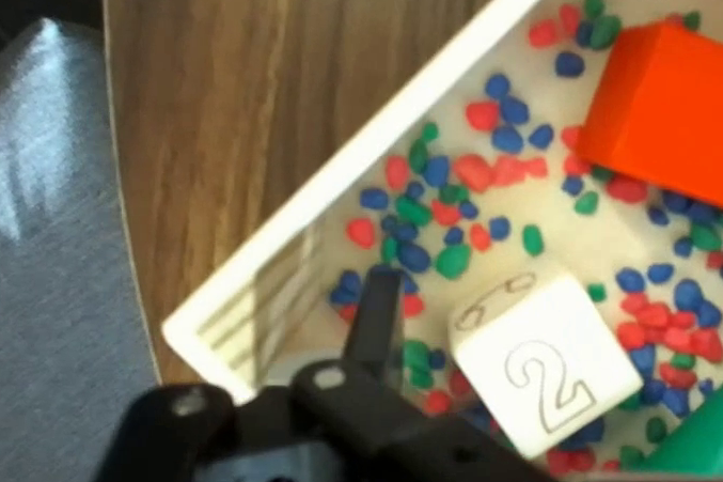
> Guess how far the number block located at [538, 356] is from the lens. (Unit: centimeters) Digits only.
16.8
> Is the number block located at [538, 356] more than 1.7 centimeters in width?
yes
